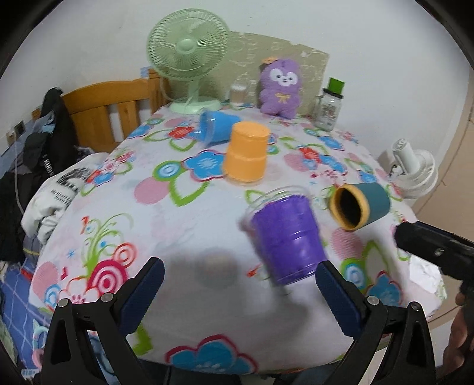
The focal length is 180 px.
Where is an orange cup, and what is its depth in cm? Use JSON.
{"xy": [247, 155], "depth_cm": 24.0}
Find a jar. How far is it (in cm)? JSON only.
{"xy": [329, 108], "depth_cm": 46.4}
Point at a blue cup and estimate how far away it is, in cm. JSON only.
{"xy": [218, 126], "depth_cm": 30.6}
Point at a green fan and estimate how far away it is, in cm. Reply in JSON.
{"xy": [188, 59], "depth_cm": 32.7}
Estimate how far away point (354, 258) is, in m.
0.200
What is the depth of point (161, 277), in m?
0.103
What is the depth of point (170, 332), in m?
0.125
